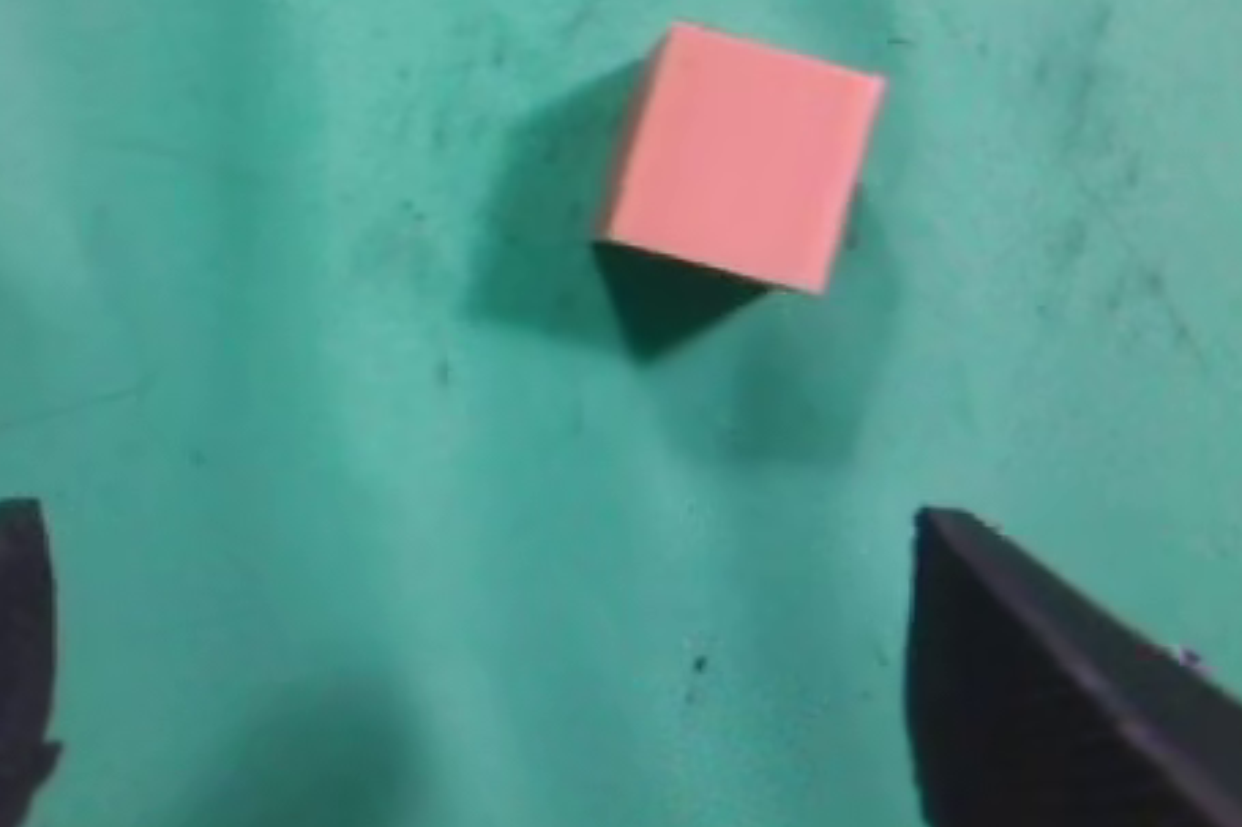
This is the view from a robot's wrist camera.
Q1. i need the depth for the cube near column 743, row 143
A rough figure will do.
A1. about 18 cm

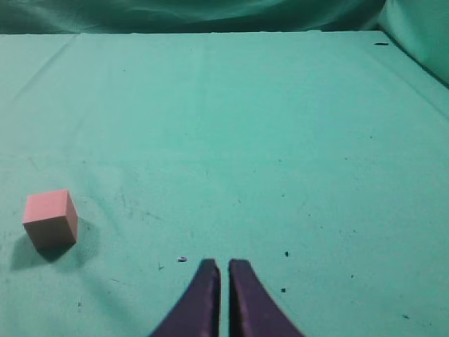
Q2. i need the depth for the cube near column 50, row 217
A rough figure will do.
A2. about 28 cm

